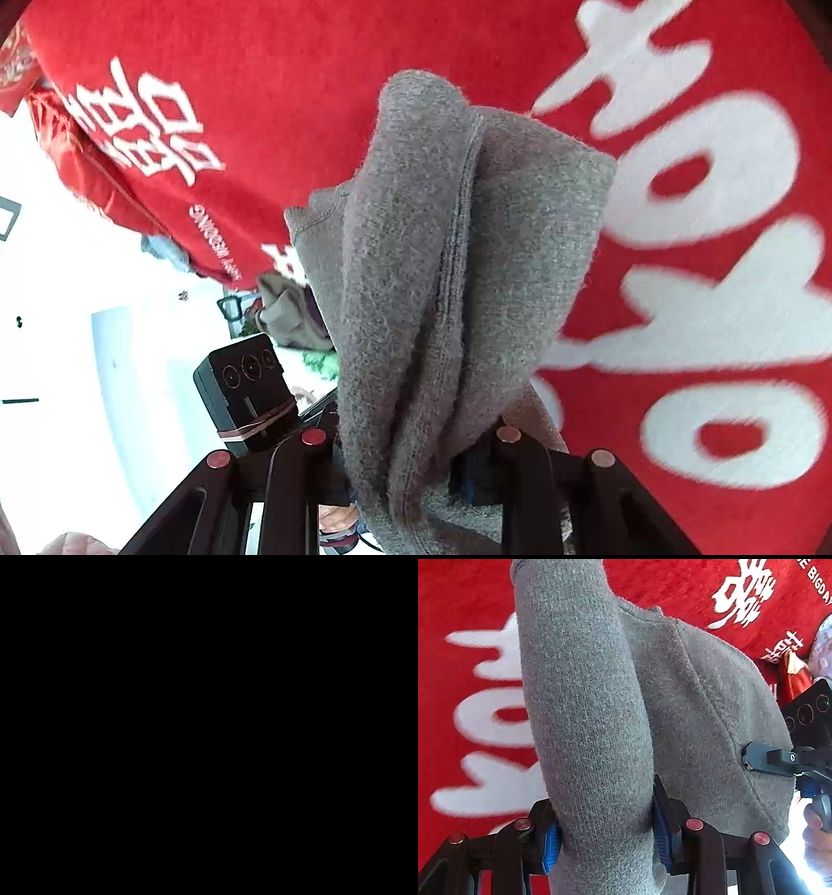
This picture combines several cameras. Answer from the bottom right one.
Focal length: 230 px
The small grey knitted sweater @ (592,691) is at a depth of 3.4 in.
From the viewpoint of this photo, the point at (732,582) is 10.5 in away.
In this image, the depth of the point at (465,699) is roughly 7.9 in.
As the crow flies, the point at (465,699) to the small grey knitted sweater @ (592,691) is 7.7 in.
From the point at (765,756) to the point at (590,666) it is 5.3 in.
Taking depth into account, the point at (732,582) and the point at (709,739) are 11.0 in apart.
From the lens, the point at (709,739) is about 5.8 in away.
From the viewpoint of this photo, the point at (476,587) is 6.4 in away.
